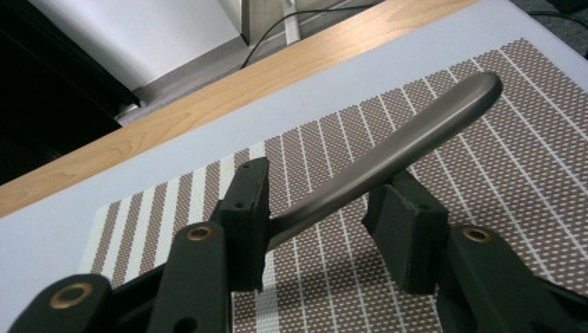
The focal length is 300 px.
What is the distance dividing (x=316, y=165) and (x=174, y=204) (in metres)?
0.102

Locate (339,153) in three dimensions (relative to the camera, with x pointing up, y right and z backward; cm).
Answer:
(0.7, 2.5, -16.5)

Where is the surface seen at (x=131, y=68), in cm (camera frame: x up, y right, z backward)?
(55.0, -91.7, -169.2)

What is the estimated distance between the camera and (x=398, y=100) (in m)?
0.168

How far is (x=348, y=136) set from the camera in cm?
16.8

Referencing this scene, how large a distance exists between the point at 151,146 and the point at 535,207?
0.967 ft

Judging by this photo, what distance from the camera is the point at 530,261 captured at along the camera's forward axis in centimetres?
10.4

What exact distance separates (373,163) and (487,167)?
2.96 inches

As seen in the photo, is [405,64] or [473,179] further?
[405,64]

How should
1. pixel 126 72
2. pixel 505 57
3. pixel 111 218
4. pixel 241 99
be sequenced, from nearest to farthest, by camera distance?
pixel 505 57 → pixel 111 218 → pixel 241 99 → pixel 126 72

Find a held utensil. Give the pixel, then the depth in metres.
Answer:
(416, 142), 0.075 metres

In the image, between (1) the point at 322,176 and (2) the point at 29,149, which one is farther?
(2) the point at 29,149

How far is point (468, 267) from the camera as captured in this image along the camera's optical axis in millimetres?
59

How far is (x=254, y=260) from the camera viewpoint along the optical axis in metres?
0.079

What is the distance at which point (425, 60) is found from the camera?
0.575 feet

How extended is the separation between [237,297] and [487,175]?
12.4 centimetres

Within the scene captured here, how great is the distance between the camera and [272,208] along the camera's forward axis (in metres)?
0.164

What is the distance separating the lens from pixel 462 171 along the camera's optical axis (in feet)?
0.430
